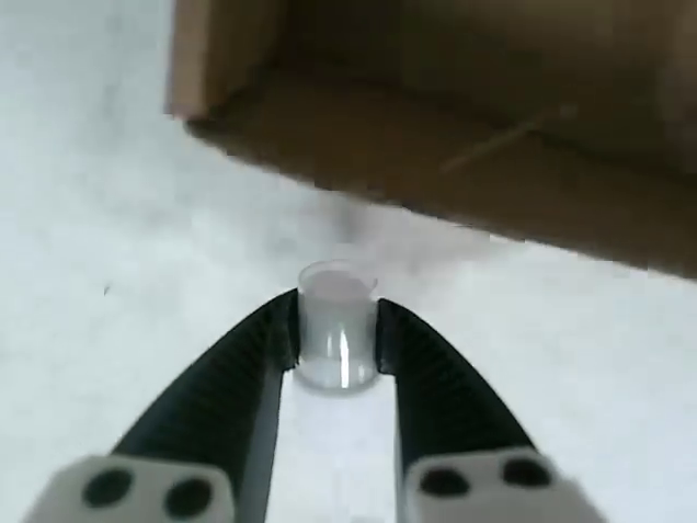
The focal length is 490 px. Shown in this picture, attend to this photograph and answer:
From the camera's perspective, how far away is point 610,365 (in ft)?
0.492

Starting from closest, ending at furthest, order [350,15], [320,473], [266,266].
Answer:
[350,15] < [266,266] < [320,473]

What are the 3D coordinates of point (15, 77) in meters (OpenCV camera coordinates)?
(-0.083, -0.046, 0.124)

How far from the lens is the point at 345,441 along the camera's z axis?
0.175 m

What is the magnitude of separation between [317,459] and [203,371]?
93mm

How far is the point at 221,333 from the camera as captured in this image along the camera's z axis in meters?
0.153

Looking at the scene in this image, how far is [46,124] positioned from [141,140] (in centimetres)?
2.5

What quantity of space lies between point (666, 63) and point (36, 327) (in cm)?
18.8

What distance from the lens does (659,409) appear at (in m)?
0.157

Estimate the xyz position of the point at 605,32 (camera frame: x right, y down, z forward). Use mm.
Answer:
(62, -55, 118)

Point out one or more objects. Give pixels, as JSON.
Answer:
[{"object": "small clear cylinder", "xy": [335, 288]}]

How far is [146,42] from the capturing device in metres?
0.120

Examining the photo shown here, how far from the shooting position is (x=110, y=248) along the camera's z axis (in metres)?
0.140

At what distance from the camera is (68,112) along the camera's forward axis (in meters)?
0.130

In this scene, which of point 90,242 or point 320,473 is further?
point 320,473

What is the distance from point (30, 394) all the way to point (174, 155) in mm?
101

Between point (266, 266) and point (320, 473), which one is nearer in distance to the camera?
point (266, 266)

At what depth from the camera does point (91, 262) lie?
0.464 feet
